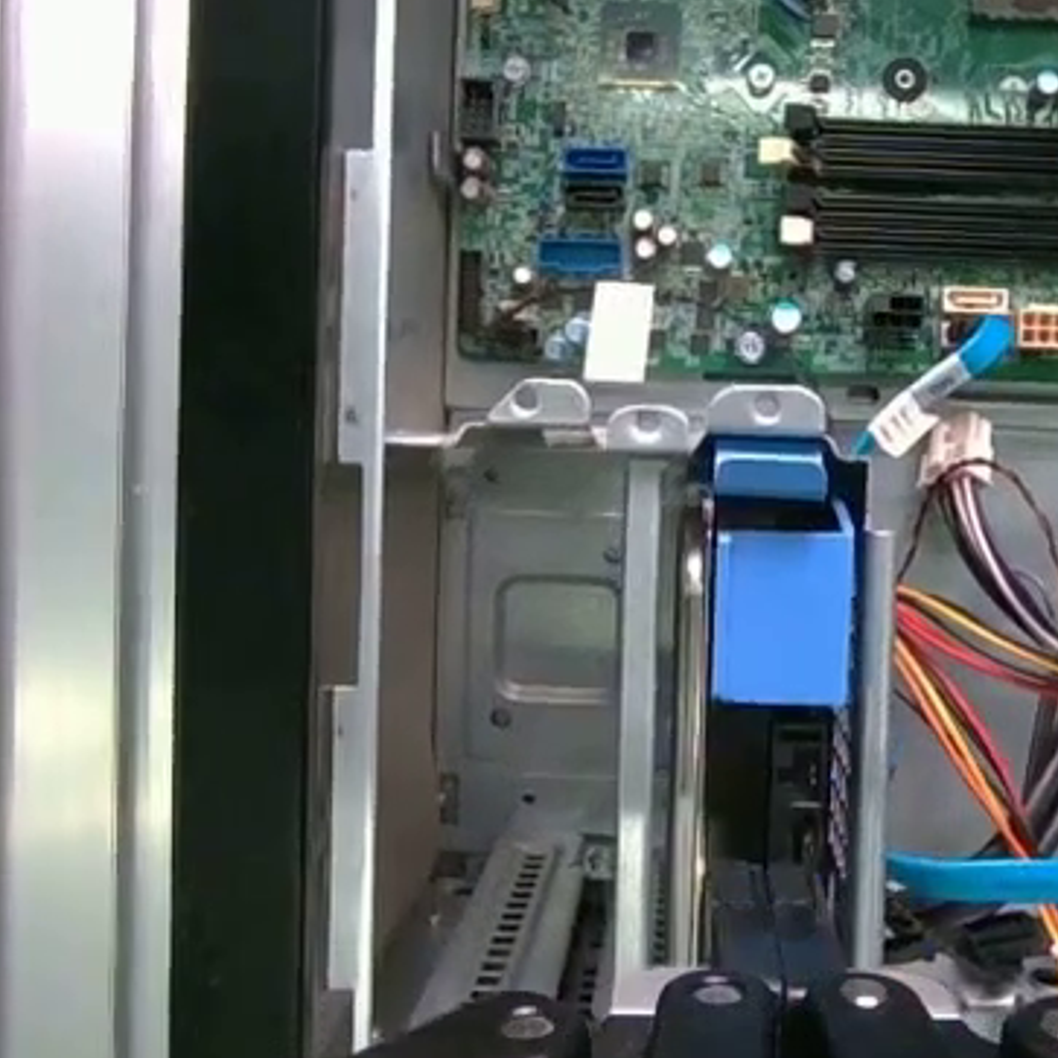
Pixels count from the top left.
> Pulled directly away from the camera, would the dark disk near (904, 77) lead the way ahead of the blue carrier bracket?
Yes.
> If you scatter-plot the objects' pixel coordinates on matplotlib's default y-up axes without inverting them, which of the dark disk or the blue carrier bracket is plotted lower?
The dark disk.
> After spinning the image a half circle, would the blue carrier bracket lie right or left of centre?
Left.
